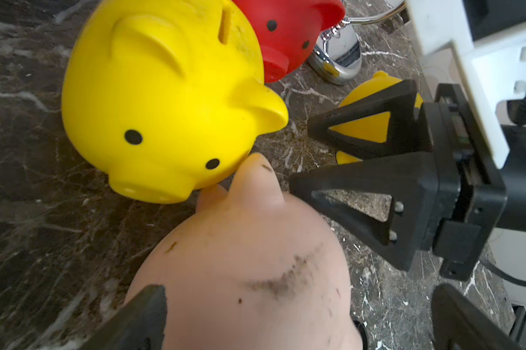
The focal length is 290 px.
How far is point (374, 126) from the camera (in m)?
0.226
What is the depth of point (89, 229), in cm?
16.3
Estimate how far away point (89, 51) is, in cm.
11.4
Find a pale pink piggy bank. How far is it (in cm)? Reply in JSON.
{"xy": [249, 265], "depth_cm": 11.8}
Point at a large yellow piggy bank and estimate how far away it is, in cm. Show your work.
Position in the image: (170, 105)
Opposite edges: (86, 158), (244, 17)
Span in pixels = √((244 − 86)² + (158 − 17)²) = 212 px
Physical span ≈ 9.8 cm
Depth = focal length × physical span / span in pixels = 290 × 9.8 / 212 = 13.4 cm
